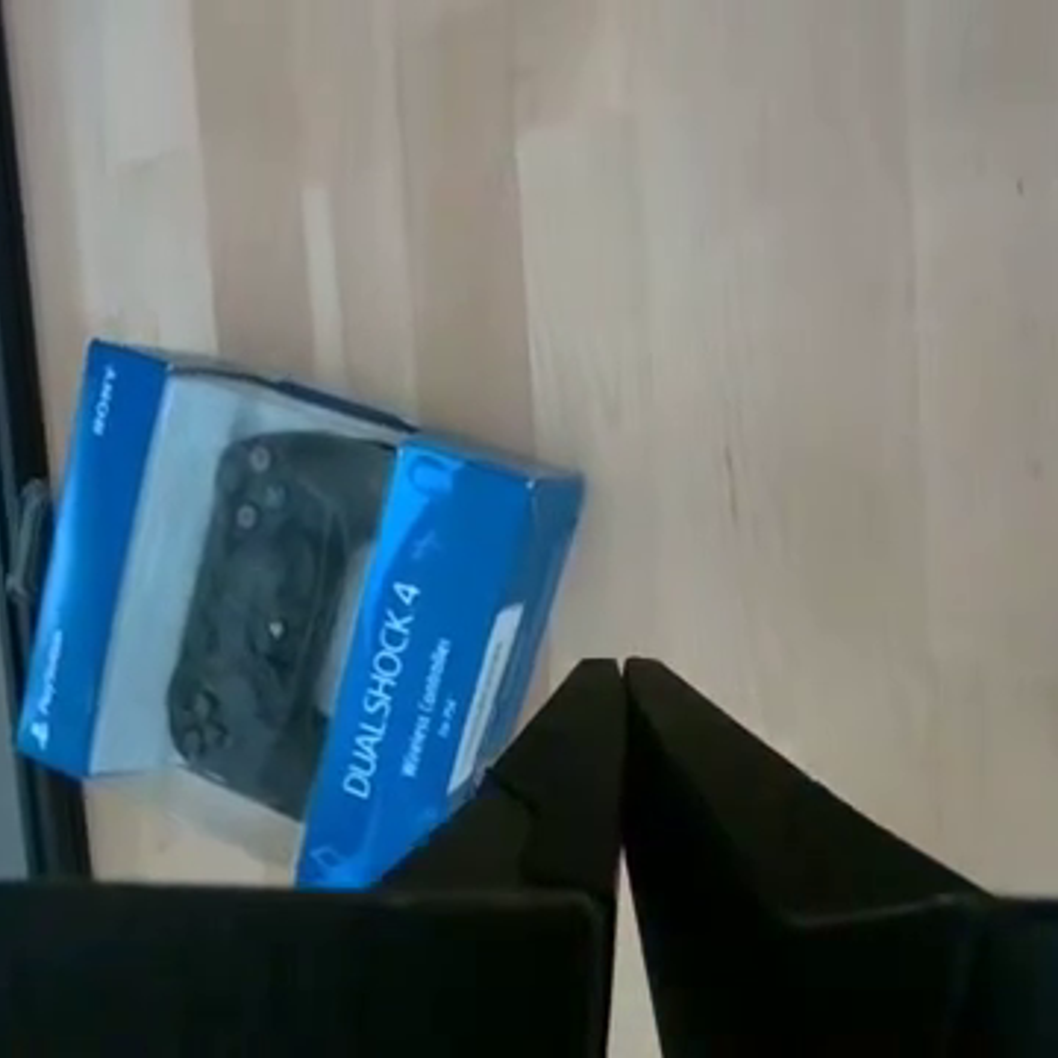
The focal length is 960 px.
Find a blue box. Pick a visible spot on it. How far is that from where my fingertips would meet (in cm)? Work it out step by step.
Where the fingertips would meet: pixel (620, 704), depth: about 11.0 cm
Blue box: pixel (427, 659), depth: about 32.6 cm
Forward = object depth - fingertip depth = 32.6 - 11.0 = 21.6 cm
Right of the fingertips: about -4.6 cm
Down from the fingertips: about 2.2 cm
Straight-line distance = sqrt(forward^2 + right^2 + down^2) = sqrt(21.6^2 + (-4.6)^2 + 2.2^2) = 22.2 cm
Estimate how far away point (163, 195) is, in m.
0.424
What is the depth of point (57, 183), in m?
0.441
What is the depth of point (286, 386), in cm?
39.4
